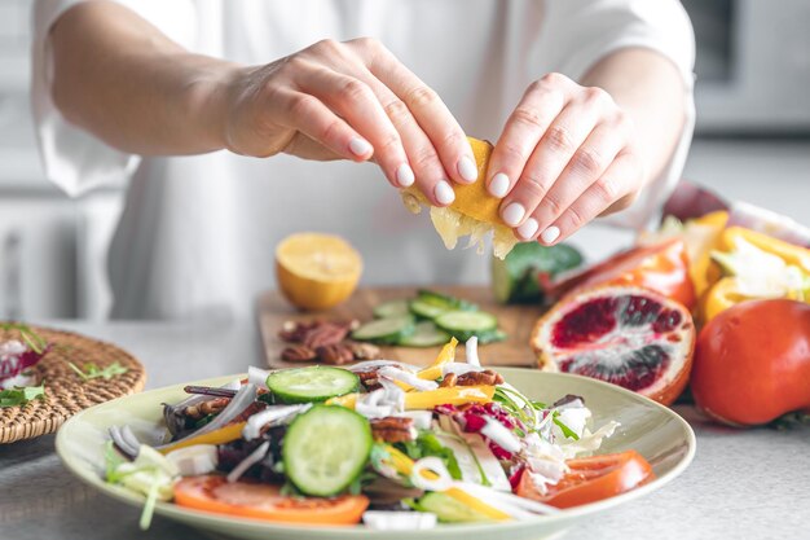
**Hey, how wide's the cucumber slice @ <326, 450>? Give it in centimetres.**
3.7cm

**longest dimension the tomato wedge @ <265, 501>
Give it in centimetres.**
7.2cm

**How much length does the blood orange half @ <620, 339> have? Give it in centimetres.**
8.7cm

